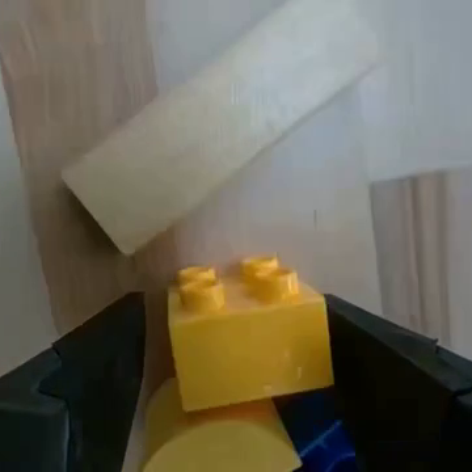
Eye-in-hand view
To bring the jaws onto the tan bar @ (219, 118) vertically in the wrist view, the gripper should travel 47 mm up.
From the end effector fingertips to the short yellow brick @ (247, 344) it is 31 mm.
Relative to the jaws, the side-to-side position of the tan bar @ (219, 118) is 5 mm left.
